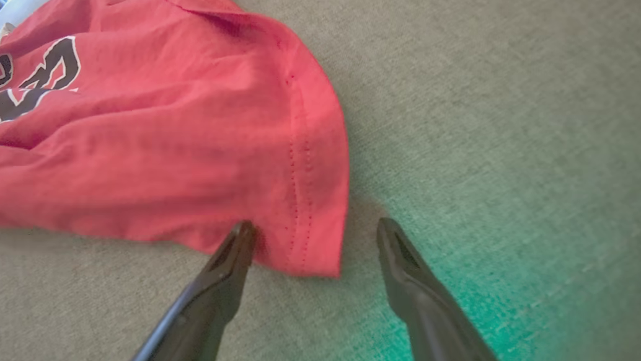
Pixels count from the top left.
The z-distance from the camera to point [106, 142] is 12 cm.
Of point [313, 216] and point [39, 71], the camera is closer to point [313, 216].
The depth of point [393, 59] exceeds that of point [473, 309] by 4 cm.
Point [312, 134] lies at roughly 11 cm from the camera.
